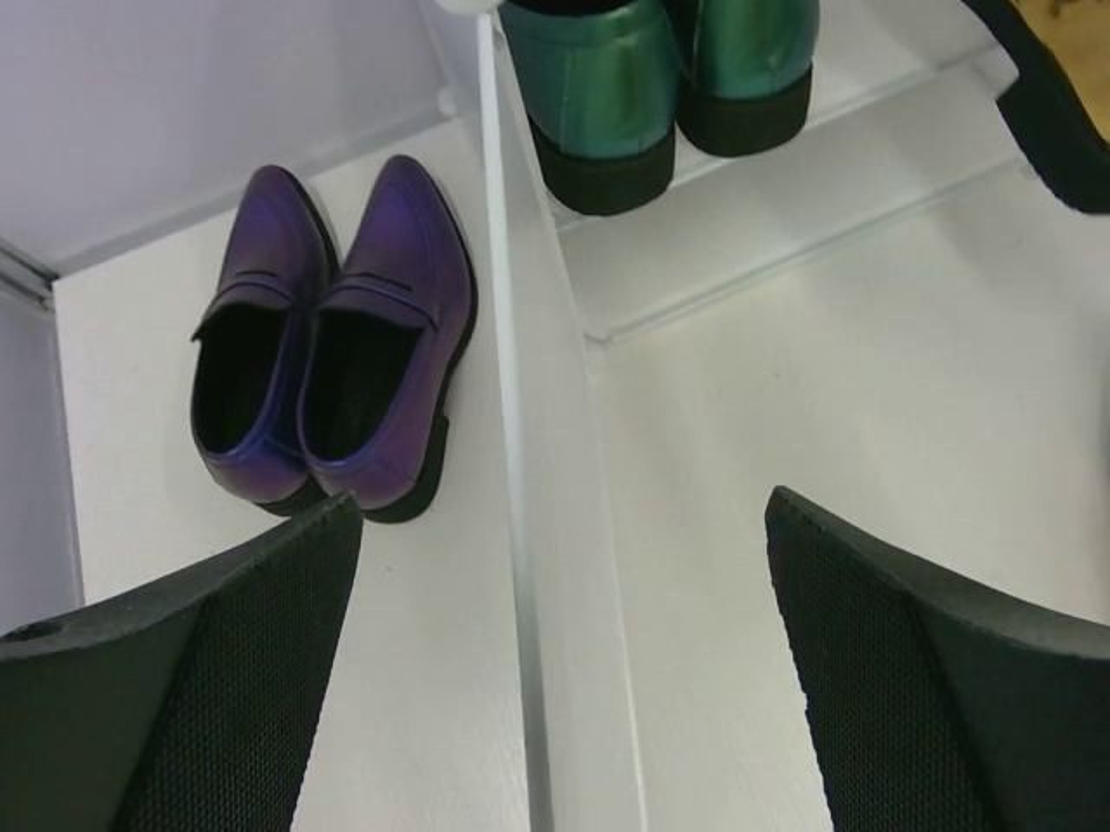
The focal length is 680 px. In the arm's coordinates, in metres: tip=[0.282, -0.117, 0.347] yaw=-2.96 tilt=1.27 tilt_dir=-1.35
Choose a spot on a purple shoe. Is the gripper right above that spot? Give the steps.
Purple shoe: pixel (280, 260)
Where the gripper would land: (627, 633)
Gap right in the picture ≈ -0.252 m
Gap up in the picture ≈ 0.269 m
Picture right, in the arm's axes = (cos(yaw), sin(yaw)) = (cos(-2.96), sin(-2.96)) = (-0.984, -0.181)
Picture up, in the arm's axes = (-sin(yaw), cos(yaw)) = (0.181, -0.984)
Move = gap right × picture right + gap up × picture up = -0.252 × (-0.984, -0.181) + 0.269 × (0.181, -0.984) = (0.297, -0.219) m
Goal = tip + move = (0.282, -0.117) + (0.297, -0.219) = (0.579, -0.336) m
Length of the move = √(0.297² + (-0.219)²) = 0.369 m
Lined up (within 0.02 m)? 0.369 ≥ 0.02, so no
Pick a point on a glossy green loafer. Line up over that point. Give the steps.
Glossy green loafer: pixel (599, 73)
Where the gripper would land: (627, 633)
Gap right in the picture ≈ 0.006 m, ignoring height (the point only appears left of the landing spot because of the viewpoint)
Gap up in the picture ≈ 0.234 m
Picture right, in the arm's axes = (cos(yaw), sin(yaw)) = (cos(-2.96), sin(-2.96)) = (-0.984, -0.181)
Picture up, in the arm's axes = (-sin(yaw), cos(yaw)) = (0.181, -0.984)
Move = gap right × picture right + gap up × picture up = 0.006 × (-0.984, -0.181) + 0.234 × (0.181, -0.984) = (0.036, -0.231) m
Goal = tip + move = (0.282, -0.117) + (0.036, -0.231) = (0.318, -0.348) m
Length of the move = √(0.036² + (-0.231)²) = 0.234 m
Lined up to begin with (within 0.02 m)? 0.234 ≥ 0.02, so no
